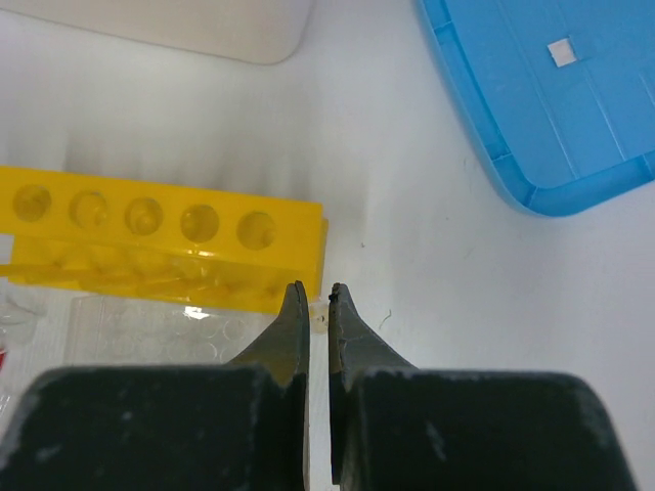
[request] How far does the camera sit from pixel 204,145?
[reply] 12.4 in
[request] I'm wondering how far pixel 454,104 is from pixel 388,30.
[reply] 3.2 in
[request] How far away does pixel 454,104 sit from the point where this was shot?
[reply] 12.6 in
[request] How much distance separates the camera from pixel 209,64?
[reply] 12.5 in
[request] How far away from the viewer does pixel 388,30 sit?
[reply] 12.7 in
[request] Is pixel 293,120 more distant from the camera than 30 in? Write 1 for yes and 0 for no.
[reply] 0
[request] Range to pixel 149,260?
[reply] 11.6 in
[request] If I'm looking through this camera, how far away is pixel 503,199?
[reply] 12.4 in
